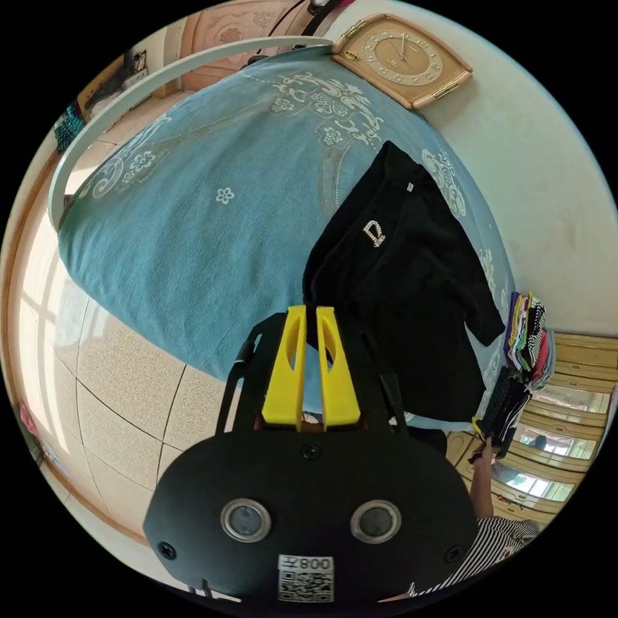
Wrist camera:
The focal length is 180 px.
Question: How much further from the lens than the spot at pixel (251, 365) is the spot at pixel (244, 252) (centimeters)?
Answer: 8.9cm.

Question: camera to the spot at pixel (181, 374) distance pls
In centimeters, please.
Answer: 53.2cm.

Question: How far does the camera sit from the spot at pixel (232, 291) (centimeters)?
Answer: 16.6cm.

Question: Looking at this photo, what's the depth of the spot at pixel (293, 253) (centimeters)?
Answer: 18.8cm.

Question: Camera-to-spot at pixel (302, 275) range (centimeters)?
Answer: 19.1cm.

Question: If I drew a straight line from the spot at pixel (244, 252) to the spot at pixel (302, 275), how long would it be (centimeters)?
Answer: 6.5cm.

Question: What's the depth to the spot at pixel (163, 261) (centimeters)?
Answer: 13.8cm.

